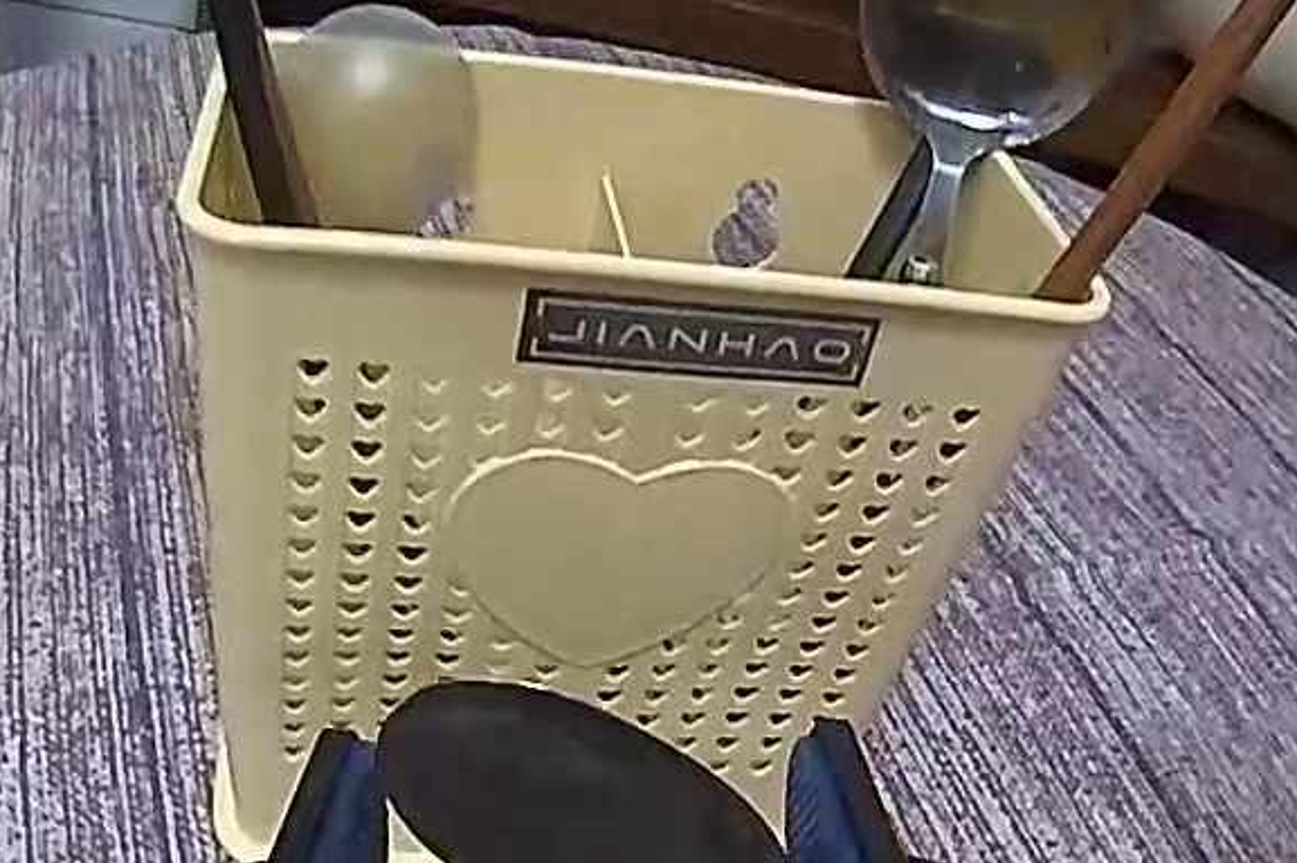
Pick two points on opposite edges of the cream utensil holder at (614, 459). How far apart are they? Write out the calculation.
Actual span ≈ 13.2 cm
Edges: (203, 464), (1038, 414)
Apparent span = sqrt((1038 - 203)^2 + (464 - 414)^2) = 836 px
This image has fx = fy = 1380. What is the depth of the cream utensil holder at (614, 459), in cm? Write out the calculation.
Distance from the camera = focal length * actual span / apparent span = 1380 * 13.2 / 836 = 21.8 cm
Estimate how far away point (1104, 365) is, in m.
0.50
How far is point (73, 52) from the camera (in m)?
0.91
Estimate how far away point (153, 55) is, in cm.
56.6
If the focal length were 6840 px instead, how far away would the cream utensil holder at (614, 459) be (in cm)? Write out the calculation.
Distance from the camera = focal length * actual span / apparent span = 6840 * 13.2 / 836 = 108.0 cm
